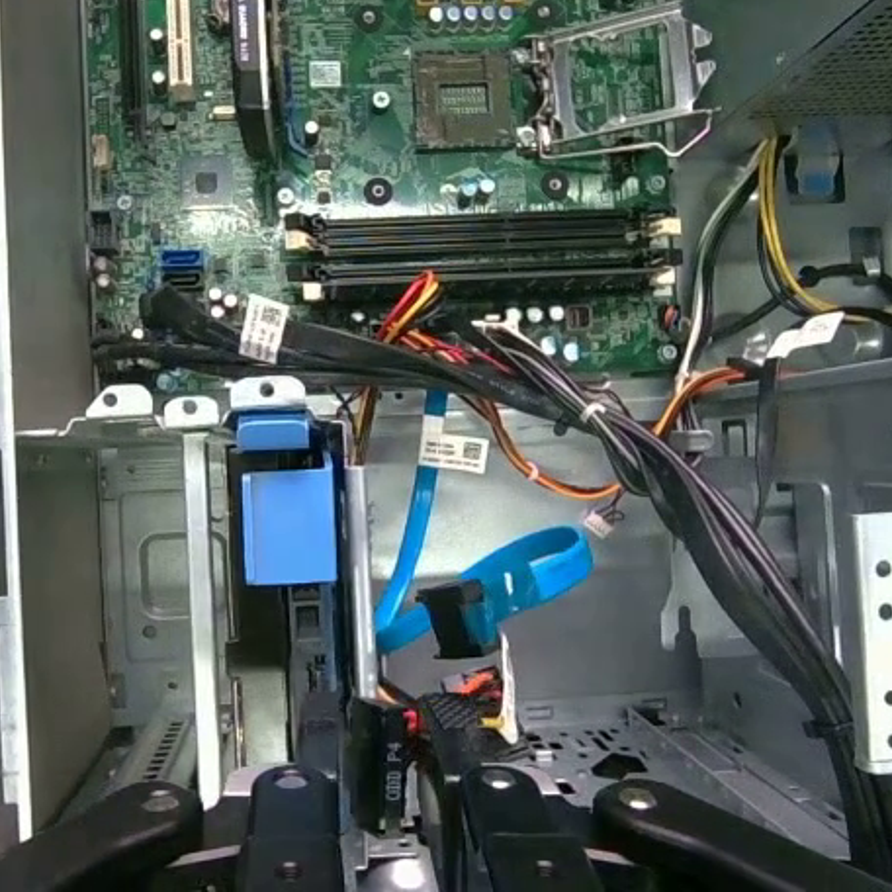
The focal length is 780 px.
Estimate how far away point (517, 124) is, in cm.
32.8
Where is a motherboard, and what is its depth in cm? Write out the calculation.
Pixel: (321, 128)
Opposite edges: (89, 163), (669, 163)
Size in the image = 669 - 89 = 580 px
Actual size ≈ 24.3 cm
Distance from the camera = focal length · actual size / size in the image = 780 · 24.3 / 580 = 32.7 cm
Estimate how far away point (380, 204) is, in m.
0.325
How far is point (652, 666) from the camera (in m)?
0.340
